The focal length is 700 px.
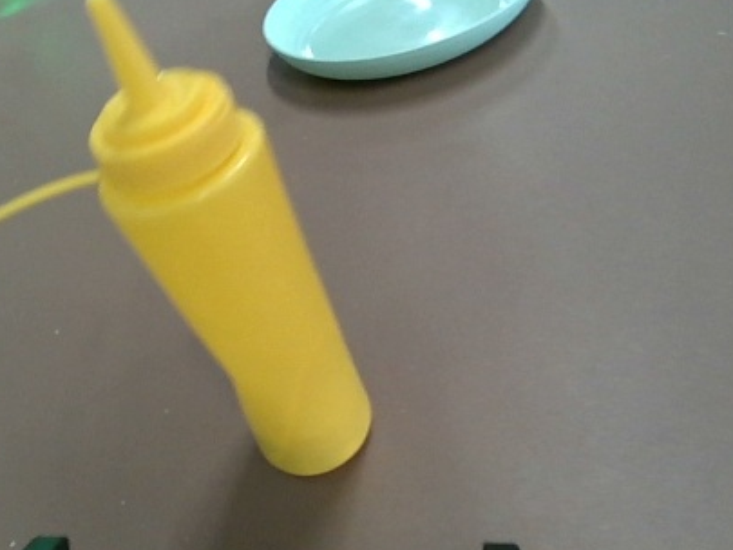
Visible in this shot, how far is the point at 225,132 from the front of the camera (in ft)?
0.559

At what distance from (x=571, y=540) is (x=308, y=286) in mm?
117

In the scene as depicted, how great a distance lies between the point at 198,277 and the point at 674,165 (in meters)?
0.249

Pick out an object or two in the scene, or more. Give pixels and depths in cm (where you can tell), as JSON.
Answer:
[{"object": "tether", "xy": [24, 203]}, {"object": "yellow bottle", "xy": [230, 279], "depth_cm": 18.4}]

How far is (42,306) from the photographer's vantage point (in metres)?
0.380

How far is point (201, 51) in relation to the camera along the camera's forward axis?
22.55 inches

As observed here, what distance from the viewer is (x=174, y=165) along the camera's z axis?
16.0 cm

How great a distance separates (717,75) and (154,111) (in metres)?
0.324

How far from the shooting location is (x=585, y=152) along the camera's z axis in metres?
0.360

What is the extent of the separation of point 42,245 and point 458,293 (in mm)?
268

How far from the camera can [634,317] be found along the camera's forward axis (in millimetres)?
280

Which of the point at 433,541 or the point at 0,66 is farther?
the point at 0,66

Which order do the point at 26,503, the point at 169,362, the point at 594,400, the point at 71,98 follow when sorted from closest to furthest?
1. the point at 594,400
2. the point at 26,503
3. the point at 169,362
4. the point at 71,98

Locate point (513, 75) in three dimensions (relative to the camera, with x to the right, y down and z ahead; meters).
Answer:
(0.087, -0.119, 0.427)

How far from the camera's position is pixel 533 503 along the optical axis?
0.771 feet

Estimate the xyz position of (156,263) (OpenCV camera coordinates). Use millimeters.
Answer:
(-55, -3, 181)

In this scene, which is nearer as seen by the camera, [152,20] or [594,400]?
[594,400]

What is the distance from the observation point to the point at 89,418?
311 millimetres
